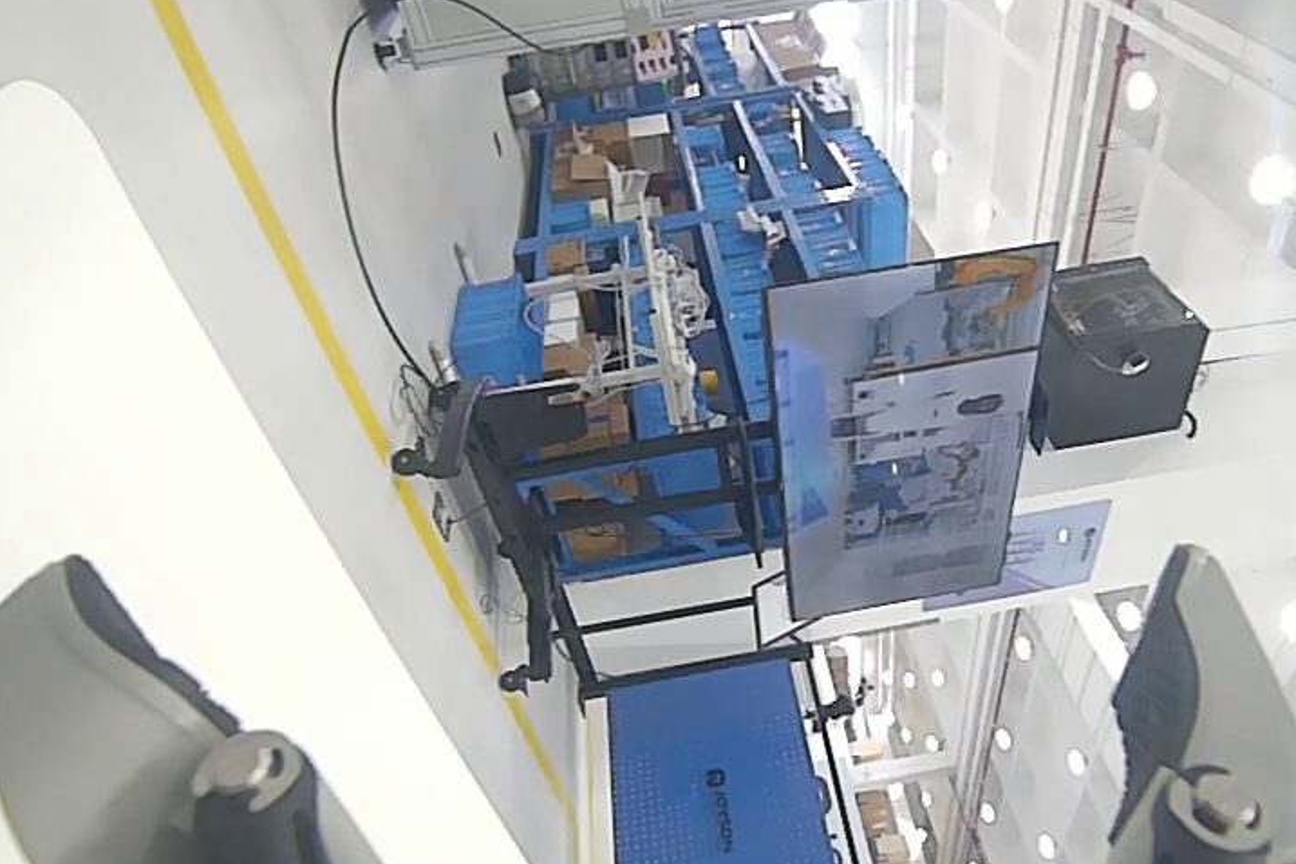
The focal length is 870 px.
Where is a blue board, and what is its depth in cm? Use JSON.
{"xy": [720, 825], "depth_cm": 373.4}
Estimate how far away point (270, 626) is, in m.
0.379
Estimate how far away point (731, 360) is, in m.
3.347
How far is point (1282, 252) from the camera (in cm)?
454.1
